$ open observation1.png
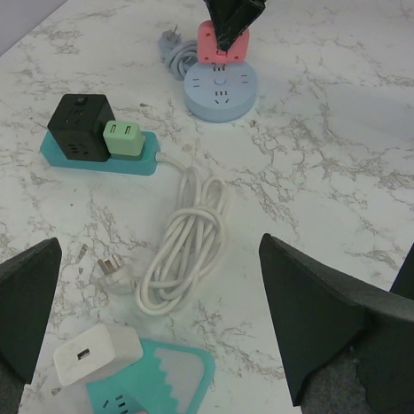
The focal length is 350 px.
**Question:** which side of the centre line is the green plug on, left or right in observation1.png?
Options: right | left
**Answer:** left

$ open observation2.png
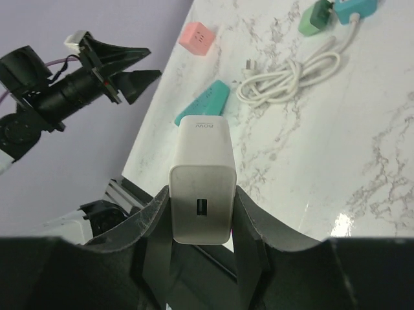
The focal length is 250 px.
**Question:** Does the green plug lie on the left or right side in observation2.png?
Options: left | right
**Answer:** right

